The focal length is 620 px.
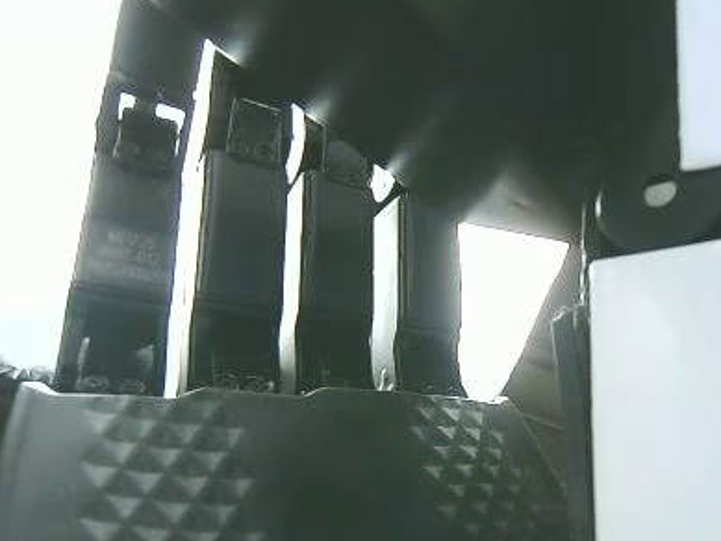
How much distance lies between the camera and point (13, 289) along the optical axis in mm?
366

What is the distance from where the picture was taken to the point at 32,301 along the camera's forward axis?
14.72 inches

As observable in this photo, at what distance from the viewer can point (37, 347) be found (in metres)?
0.39

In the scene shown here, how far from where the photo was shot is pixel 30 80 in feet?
1.10

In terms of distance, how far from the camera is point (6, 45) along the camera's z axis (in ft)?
1.06
